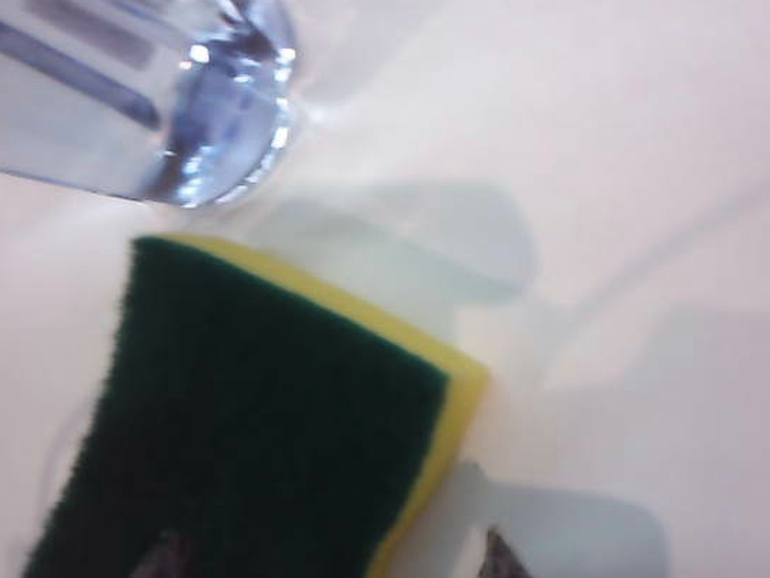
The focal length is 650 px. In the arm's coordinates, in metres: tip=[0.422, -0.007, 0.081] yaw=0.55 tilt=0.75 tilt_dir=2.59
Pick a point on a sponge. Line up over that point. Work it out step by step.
Sponge: pixel (277, 424)
Going straight down, the gripper lands at: (395, 511)
Gap right in the image ≈ -0.024 m
Gap up in the image ≈ 0.013 m
Image right, in the arm's axes = (cos(yaw), sin(yaw)) = (cos(0.55), sin(0.55)) = (0.853, 0.523)
Image up, in the arm's axes = (-sin(yaw), cos(yaw)) = (-0.523, 0.853)
Move = gap right · image right + gap up · image up = -0.024 · (0.853, 0.523) + 0.013 · (-0.523, 0.853) = (-0.027, -0.001) m
Target = tip + move = (0.422, -0.007) + (-0.027, -0.001) = (0.395, -0.008) m
Length of the move = √((-0.027)² + (-0.001)²) = 0.027 m
Already lined up (within 0.02 m)? 0.027 ≥ 0.02, so no
